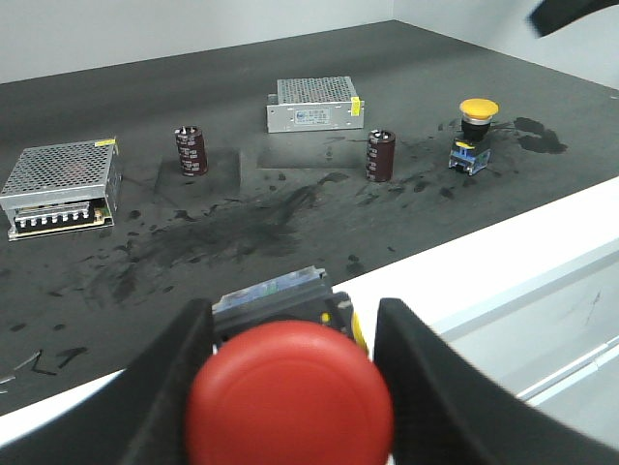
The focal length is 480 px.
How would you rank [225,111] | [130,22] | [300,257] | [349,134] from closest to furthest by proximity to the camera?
[300,257] < [349,134] < [225,111] < [130,22]

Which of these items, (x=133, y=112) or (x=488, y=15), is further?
(x=488, y=15)

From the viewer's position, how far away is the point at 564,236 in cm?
40.9

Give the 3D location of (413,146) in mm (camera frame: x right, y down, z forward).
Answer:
(143, -80, 600)

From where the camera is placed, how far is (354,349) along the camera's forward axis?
0.088 metres

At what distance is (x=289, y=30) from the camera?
1047 millimetres

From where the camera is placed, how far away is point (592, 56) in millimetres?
760

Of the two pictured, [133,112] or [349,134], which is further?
[133,112]

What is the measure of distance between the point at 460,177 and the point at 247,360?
0.490 meters

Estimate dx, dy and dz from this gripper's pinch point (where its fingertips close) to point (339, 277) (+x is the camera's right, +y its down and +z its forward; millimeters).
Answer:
(34, 26, 284)

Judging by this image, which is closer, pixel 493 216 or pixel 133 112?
pixel 493 216

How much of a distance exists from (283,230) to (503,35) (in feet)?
2.218

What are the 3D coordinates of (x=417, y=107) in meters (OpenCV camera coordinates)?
(0.174, -0.153, 0.705)

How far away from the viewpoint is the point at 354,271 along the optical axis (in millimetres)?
410

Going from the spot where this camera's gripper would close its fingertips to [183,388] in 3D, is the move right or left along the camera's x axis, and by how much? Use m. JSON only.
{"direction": "left", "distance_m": 0.021}

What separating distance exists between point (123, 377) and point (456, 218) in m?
0.431

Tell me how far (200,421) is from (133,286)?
0.357 metres

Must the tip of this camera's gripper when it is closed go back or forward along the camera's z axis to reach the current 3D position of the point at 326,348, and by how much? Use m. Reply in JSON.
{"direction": "back", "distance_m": 0.036}

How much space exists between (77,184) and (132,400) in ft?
1.443

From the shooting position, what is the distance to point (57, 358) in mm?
342

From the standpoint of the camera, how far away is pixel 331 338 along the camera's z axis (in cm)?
8.7

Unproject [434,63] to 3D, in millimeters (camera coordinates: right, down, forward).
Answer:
(244, -265, 864)

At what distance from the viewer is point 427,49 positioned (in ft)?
3.065

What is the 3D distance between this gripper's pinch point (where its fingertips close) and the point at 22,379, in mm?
293

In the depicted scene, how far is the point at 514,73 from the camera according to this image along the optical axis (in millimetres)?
812

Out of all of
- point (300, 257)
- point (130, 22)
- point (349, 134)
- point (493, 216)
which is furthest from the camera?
point (130, 22)

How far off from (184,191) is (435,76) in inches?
19.61
